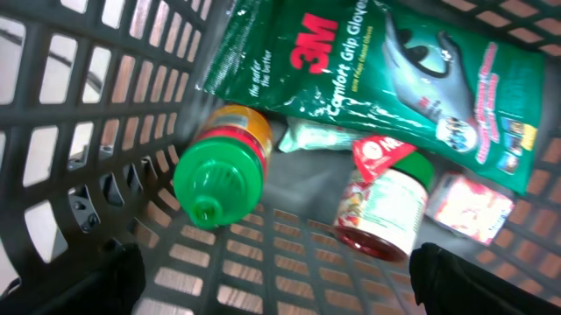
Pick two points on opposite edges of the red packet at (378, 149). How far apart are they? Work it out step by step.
Physical size ≈ 2.7 cm
Opposite edges: (369, 137), (391, 165)
Apparent size = √((391 - 369)² + (165 - 137)²) = 36 px
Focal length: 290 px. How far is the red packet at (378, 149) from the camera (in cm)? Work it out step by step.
Distance from the camera = focal length · physical size / apparent size = 290 · 2.7 / 36 = 21.8 cm
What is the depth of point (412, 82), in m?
0.24
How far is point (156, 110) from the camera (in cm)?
20.1
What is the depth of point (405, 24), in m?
0.25
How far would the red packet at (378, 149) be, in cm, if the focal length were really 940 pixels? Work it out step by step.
Distance from the camera = focal length · physical size / apparent size = 940 · 2.7 / 36 = 70.5 cm
